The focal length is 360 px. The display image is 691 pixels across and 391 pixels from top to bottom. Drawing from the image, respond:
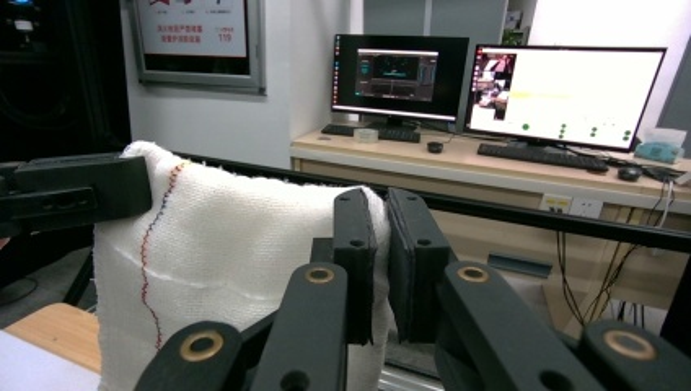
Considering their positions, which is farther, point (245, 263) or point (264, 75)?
point (264, 75)

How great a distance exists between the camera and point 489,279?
0.224 ft

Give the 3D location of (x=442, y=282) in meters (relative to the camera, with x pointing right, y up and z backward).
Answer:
(0.021, -0.019, -0.078)

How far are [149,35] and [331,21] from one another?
2.561 feet

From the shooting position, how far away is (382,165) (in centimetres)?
130.5

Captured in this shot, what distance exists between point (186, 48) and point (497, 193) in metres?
1.32

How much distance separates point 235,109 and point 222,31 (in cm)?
29.6

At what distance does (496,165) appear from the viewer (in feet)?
4.07

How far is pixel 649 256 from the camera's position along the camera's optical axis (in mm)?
1109

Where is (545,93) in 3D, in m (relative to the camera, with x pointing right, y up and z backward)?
(0.775, 0.393, -1.362)

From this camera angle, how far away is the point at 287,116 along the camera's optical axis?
139.0 centimetres

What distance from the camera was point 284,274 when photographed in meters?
0.11

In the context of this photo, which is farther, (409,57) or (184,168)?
(409,57)

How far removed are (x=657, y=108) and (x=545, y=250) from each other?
115.01 inches

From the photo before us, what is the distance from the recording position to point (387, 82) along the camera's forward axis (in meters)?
1.64

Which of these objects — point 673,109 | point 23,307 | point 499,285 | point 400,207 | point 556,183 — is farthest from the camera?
point 673,109

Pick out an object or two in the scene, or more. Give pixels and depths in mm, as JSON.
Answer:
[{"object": "cloth", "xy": [237, 269], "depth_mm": 120}, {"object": "desk", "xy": [489, 175], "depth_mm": 1190}]

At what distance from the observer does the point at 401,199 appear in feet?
0.36
